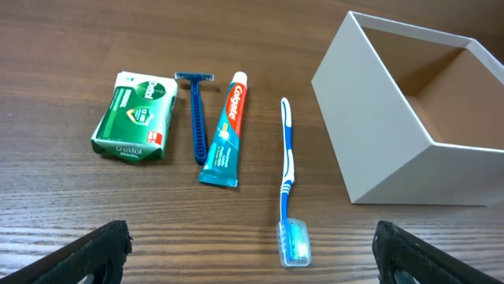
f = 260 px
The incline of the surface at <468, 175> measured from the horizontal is 86 deg.
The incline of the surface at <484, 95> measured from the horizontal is 89 deg.
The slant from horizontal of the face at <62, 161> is 0 deg.
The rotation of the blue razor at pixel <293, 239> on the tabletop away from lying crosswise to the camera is 90 deg.
